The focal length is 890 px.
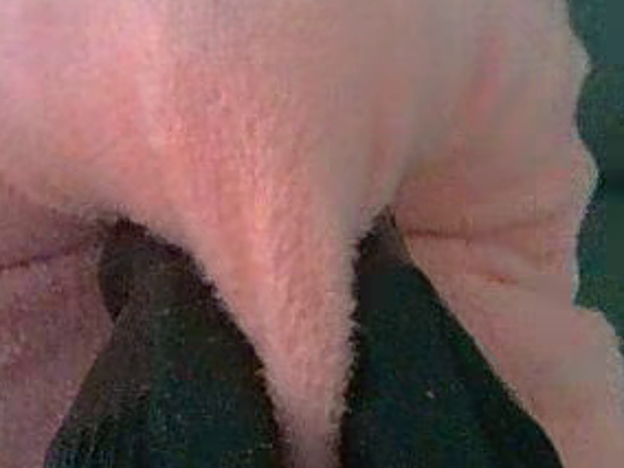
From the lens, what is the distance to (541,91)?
0.12 m

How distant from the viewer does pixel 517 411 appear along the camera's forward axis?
2.75 inches

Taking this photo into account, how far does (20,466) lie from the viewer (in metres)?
0.10

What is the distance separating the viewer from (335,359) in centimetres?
6.8

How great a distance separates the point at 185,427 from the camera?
63mm

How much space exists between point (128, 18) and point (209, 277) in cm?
2.3

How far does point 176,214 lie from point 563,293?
8.0cm

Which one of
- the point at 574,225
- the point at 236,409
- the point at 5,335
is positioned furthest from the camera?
the point at 574,225

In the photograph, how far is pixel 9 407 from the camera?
9.9 cm

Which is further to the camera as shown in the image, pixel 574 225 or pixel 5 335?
pixel 574 225

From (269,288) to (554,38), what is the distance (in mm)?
71

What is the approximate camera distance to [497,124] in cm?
11.6

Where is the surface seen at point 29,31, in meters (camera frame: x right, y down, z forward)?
(-0.027, -0.019, 0.080)

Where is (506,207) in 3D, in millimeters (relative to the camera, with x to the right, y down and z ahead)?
(26, -4, 128)

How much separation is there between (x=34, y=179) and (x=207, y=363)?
3.4 cm

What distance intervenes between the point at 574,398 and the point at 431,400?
0.06 m

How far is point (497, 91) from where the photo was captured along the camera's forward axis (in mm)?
112

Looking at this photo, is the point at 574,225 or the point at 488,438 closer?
the point at 488,438

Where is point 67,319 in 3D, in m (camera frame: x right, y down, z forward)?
(-0.029, 0.010, 0.103)

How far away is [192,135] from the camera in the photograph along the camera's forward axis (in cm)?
7.0

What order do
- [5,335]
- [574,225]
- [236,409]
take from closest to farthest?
[236,409], [5,335], [574,225]

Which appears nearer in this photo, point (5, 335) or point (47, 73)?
point (47, 73)
